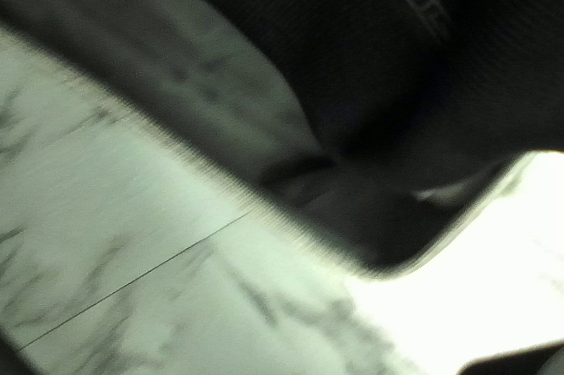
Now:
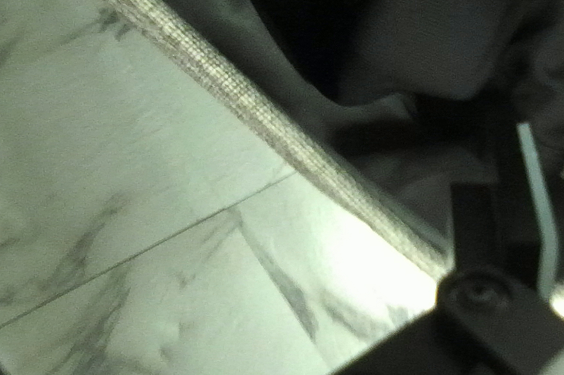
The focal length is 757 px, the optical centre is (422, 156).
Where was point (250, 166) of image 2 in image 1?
[217, 209]
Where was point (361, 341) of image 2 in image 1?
[308, 327]
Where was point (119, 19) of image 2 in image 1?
[108, 113]
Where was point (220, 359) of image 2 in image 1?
[207, 349]
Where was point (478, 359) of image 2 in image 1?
on the gripper
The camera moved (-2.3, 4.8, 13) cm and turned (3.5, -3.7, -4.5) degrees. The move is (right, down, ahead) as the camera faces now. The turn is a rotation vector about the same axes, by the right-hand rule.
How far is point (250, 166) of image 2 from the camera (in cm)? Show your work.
In image 1: (217, 209)
Lens distortion: small
Without the rotation = (217, 209) rotated by (-3.5, 3.7, 4.5) degrees = (262, 240)
Parallax in y = 240 - 166 = 74 px
Pixels from centre = 240 - 156 = 84 px
Depth = (focal length * move down - pixels from centre * move ahead) / parallax = (757 * 4.8 - 84 * 13) / 74 = (3633.6 - 1092) / 74 = 2541.6 / 74 = 34.3 cm
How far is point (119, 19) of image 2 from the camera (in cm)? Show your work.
In image 1: (108, 113)
Lens distortion: small
Without the rotation = (108, 113) rotated by (-3.5, 3.7, 4.5) degrees = (167, 138)
Parallax in y = 138 - 19 = 119 px
Pixels from centre = 138 - 156 = -18 px
Depth = (focal length * move down - pixels from centre * move ahead) / parallax = (757 * 4.8 - (-18) * 13) / 119 = (3633.6 - (-234)) / 119 = 3867.6 / 119 = 32.5 cm
